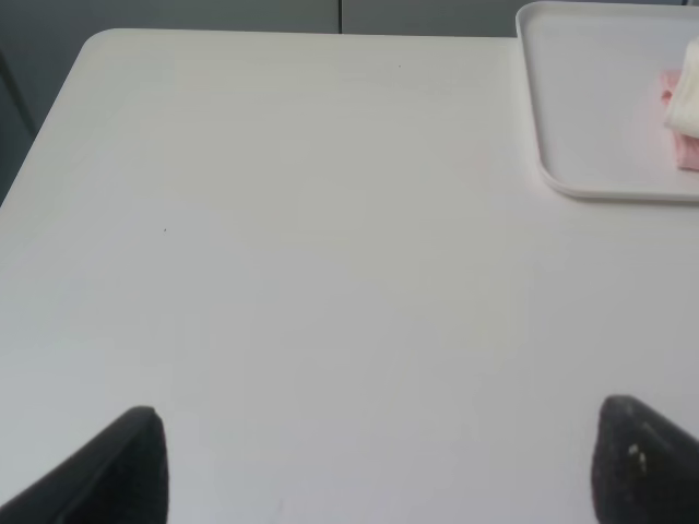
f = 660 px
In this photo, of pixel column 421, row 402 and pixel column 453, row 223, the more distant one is pixel column 453, row 223.
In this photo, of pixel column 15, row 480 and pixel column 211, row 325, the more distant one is pixel column 211, row 325.
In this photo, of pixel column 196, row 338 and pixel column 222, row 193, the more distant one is pixel column 222, row 193.
